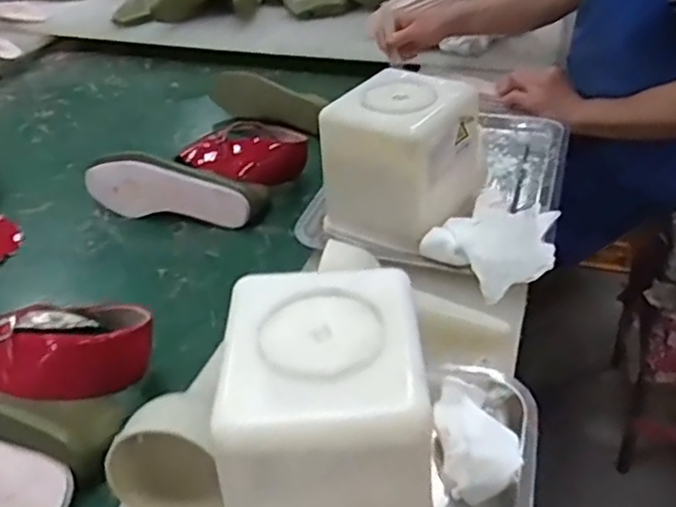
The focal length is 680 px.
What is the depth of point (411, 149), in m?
0.726
